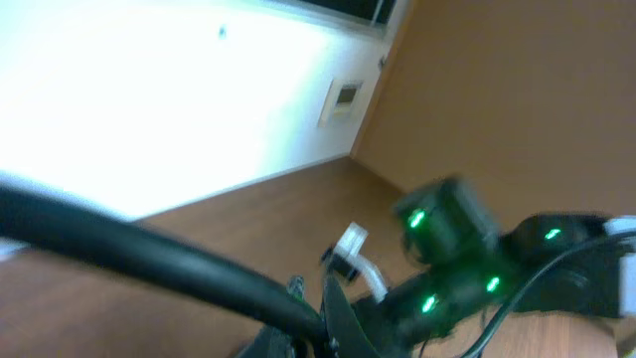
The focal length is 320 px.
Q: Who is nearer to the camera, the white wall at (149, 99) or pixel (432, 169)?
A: The white wall at (149, 99)
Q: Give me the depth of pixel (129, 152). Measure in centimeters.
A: 49.5 centimeters
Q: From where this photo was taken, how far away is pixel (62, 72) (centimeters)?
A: 37.5 centimeters
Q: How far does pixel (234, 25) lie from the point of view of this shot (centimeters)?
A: 50.7 centimeters
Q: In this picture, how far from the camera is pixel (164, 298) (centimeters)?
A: 46.4 centimeters
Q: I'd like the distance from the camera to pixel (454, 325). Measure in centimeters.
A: 28.9 centimeters
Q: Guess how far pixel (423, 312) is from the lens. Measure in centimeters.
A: 28.7 centimeters
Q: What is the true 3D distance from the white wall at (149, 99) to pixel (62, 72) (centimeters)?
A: 11.1 centimeters
